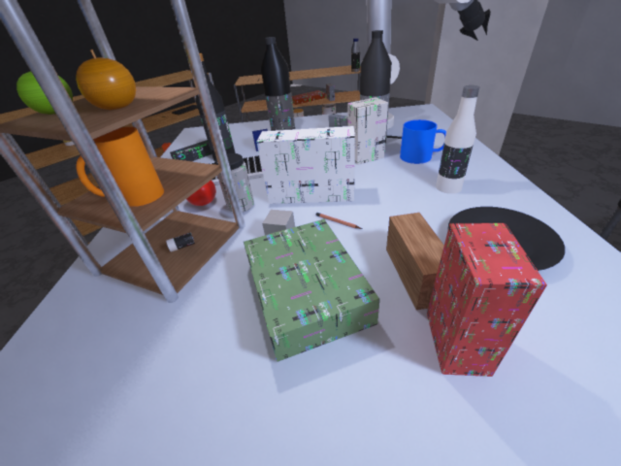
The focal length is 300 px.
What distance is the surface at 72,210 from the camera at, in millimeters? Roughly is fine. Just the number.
513
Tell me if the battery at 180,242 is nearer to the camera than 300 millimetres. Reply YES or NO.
NO
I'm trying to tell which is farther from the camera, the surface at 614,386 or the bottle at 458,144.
bottle at 458,144
